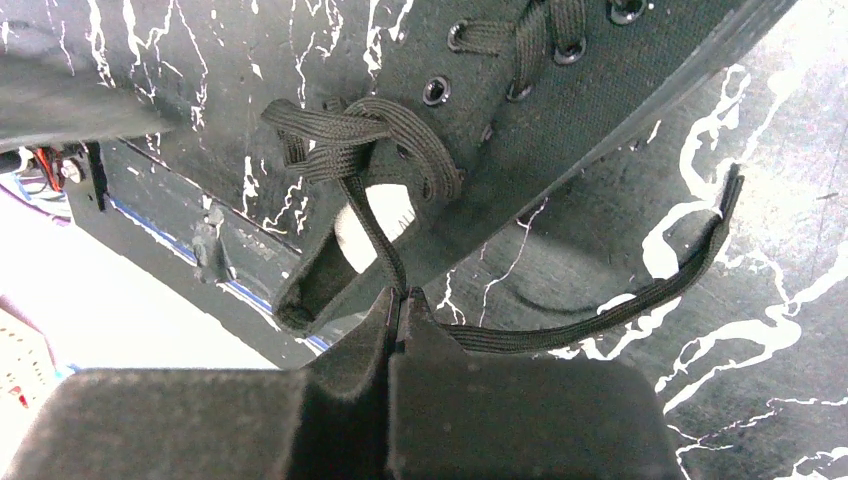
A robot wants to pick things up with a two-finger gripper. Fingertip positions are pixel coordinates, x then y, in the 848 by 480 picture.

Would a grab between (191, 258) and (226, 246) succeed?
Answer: Yes

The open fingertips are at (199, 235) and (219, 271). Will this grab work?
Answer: No

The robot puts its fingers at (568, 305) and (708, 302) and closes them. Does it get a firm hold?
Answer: No

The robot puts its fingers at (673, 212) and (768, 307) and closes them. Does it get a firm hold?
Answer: No

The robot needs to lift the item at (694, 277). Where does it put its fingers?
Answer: [[588, 258], [677, 349]]

